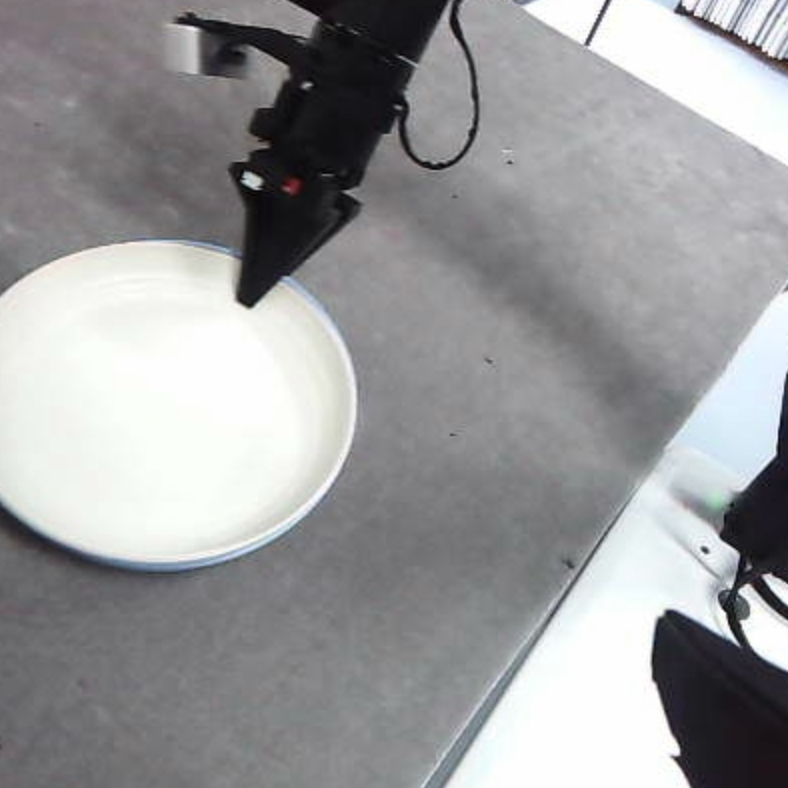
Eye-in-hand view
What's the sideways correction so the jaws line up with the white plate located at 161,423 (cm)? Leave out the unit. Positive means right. -9.2
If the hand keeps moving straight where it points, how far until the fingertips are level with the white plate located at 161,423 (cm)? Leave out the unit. 37.7
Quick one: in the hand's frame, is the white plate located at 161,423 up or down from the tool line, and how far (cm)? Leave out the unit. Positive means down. 10.9
